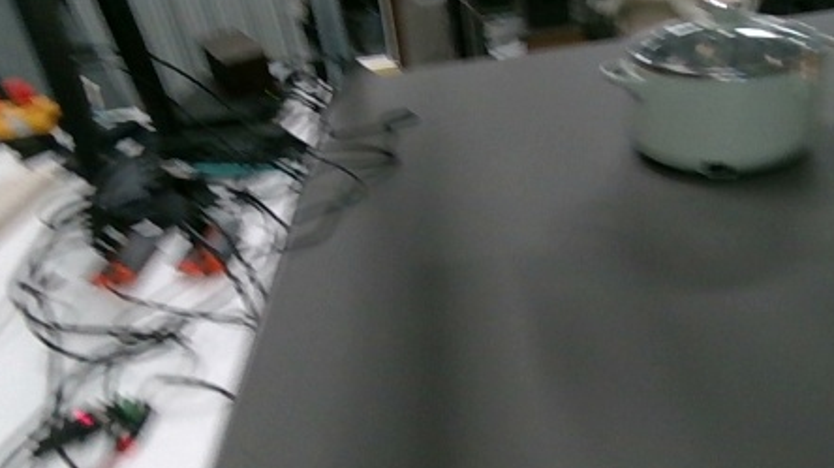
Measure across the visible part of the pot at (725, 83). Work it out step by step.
True size ≈ 24.7 cm
Edges: (627, 56), (816, 117)
Size in the image = √((816 - 627)² + (117 - 56)²) = 199 px
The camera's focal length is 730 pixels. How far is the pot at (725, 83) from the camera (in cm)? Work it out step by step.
Depth = focal length · true size / size in the image = 730 · 24.7 / 199 = 90.6 cm
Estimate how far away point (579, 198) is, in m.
0.924
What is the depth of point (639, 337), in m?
0.685
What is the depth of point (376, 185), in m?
1.028
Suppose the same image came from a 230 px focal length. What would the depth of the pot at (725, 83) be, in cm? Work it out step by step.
Depth = focal length · true size / size in the image = 230 · 24.7 / 199 = 28.5 cm
